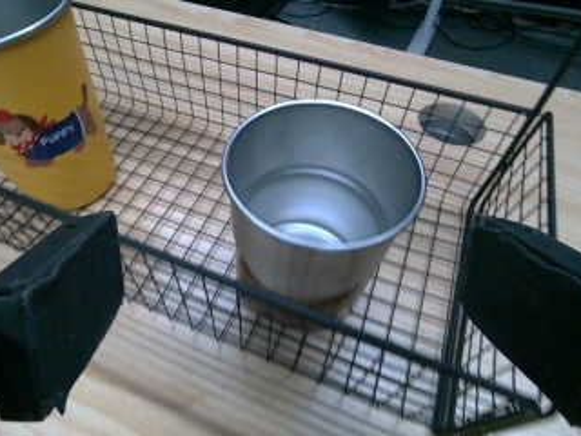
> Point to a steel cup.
column 325, row 195
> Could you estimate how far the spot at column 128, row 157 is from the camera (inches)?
Around 10.6 inches.
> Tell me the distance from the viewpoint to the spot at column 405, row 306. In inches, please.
Around 8.4 inches.
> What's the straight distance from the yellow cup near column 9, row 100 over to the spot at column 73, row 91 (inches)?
Around 1.2 inches.
